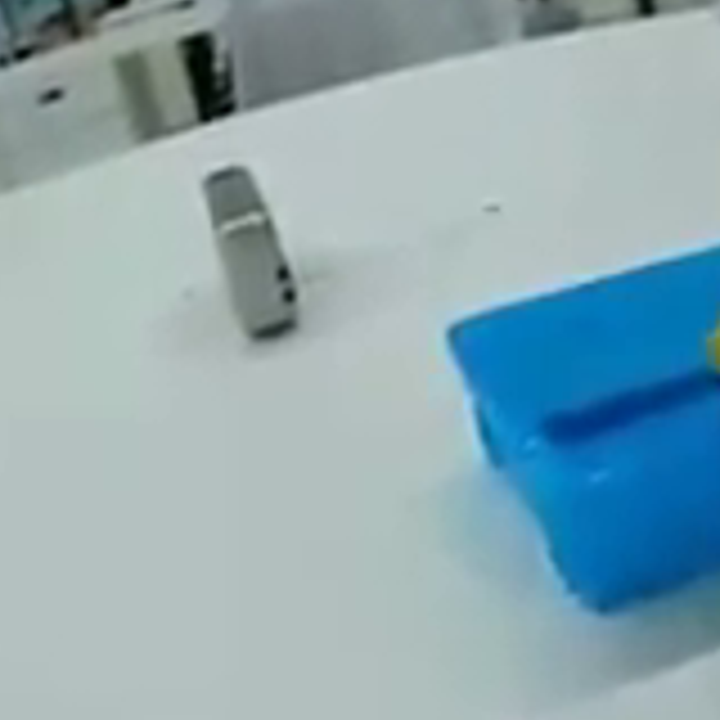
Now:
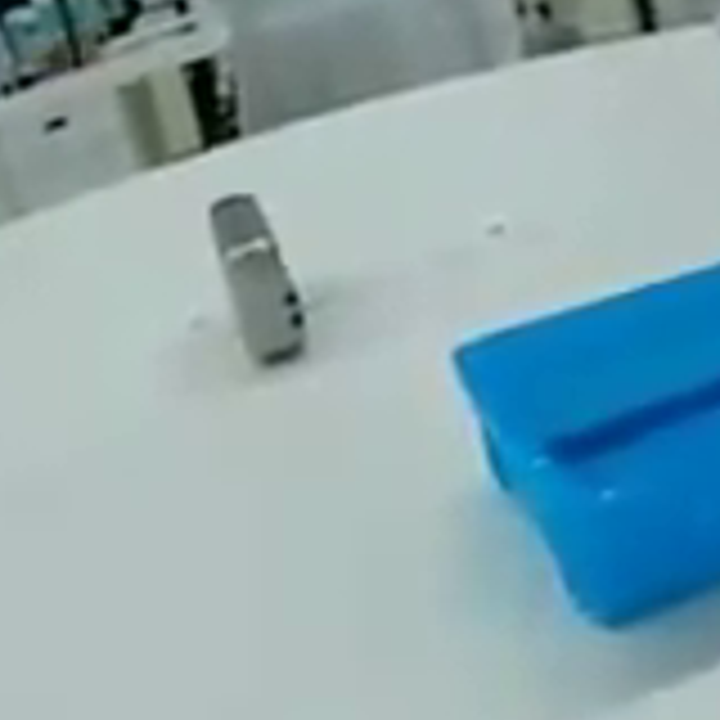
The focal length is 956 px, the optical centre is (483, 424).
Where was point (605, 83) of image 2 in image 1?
[600, 65]
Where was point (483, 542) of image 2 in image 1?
[475, 522]
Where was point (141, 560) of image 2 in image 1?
[129, 534]
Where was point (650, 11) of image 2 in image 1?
out of view
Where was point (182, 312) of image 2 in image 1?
[174, 285]
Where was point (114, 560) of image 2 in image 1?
[102, 533]
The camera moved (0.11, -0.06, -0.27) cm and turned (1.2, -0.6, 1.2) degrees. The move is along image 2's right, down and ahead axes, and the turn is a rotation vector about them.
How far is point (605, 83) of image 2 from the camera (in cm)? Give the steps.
In image 1: (600, 65)
Lens distortion: too large to triangulate
Depth ≈ 93.8 cm
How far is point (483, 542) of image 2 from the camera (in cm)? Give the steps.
In image 1: (475, 522)
Lens distortion: small
With the camera's turn undone = (475, 522) rotated by (-1.2, 0.6, -1.2) degrees = (487, 542)
Shift in x = 487 − 483 = 4 px, too small to triangulate
Depth ≈ 34.3 cm
